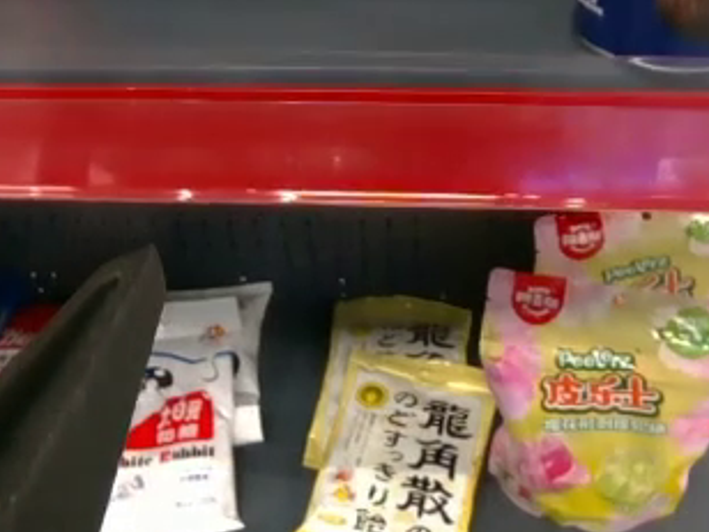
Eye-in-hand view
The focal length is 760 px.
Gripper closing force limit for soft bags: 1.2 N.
Estimate the camera's range to the pale green bag at pixel 613,381. Use a full sentence.
Answer:
The pale green bag at pixel 613,381 has a depth from the camera of 0.502 m.
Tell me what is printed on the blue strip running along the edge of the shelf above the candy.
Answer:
The strip is red, with no visible print.
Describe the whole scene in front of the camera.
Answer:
Bags of candy sit on a dark store shelf beneath a red shelf edge. White Rabbit bags are on the left, gold-and-white bags with Japanese writing are in the middle, and yellow-green and pink pouches are on the right. A dark gripper finger reaches in from the left, and part of a blue object shows on the shelf above.
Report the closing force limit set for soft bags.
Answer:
The closing force limit for soft bags is 1.2 N.
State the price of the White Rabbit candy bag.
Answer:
I can't tell its price from this photo.
Distance between the pale green bag at pixel 613,381 and the surface at 281,42 please
Use a full sentence.
Answer:
The distance of the pale green bag at pixel 613,381 from the surface at 281,42 is about 0.338 m.
